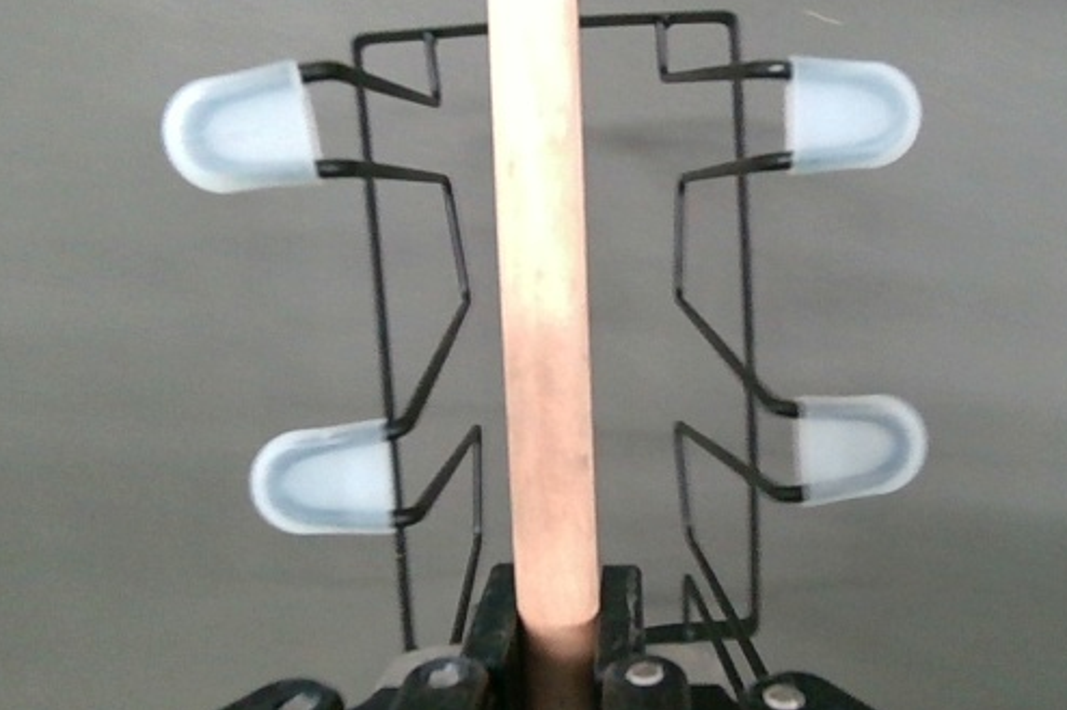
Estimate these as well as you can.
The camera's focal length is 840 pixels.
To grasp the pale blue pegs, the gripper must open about 2.6 centimeters.
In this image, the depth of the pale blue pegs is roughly 14.4 centimeters.
